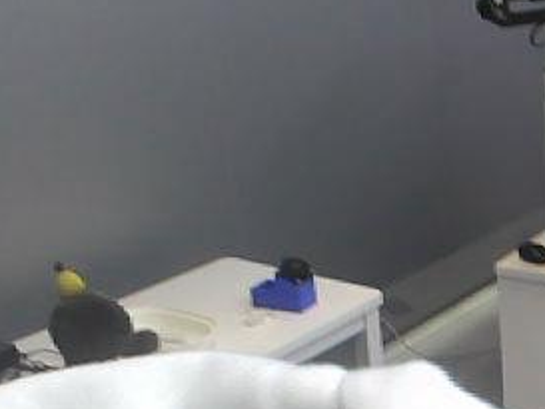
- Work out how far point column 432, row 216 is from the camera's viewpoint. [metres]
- The camera is 3.799 metres from point column 432, row 216.
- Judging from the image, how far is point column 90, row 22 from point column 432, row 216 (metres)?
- Approximately 1.674 metres.
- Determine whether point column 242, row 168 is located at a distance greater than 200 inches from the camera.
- no
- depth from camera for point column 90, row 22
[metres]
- It's roughly 2.614 metres from the lens.
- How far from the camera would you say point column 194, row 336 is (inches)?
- I'd estimate 93.4 inches.
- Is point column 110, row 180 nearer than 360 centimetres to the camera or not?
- yes
